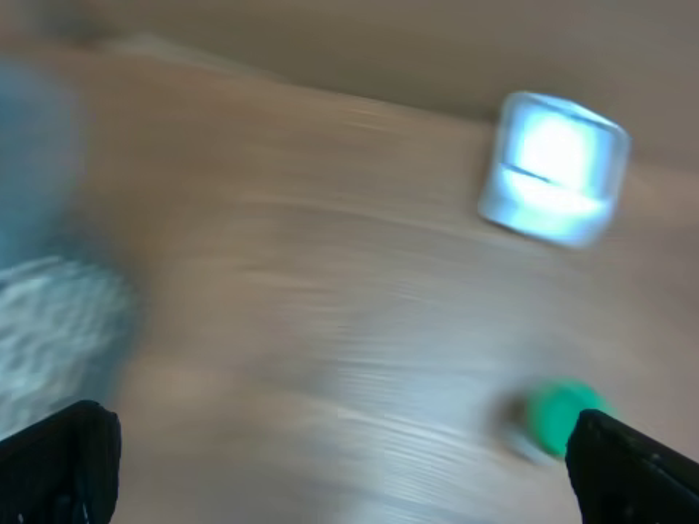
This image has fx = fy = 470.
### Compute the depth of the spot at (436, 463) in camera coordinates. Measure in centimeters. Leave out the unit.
45.7

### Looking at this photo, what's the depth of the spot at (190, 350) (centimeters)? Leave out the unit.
48.8

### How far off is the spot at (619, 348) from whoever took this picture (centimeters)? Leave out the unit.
50.4

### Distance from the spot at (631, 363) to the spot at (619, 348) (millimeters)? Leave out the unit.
18

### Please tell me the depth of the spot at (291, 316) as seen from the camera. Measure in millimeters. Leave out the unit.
505

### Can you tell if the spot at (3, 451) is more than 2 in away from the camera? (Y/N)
Y

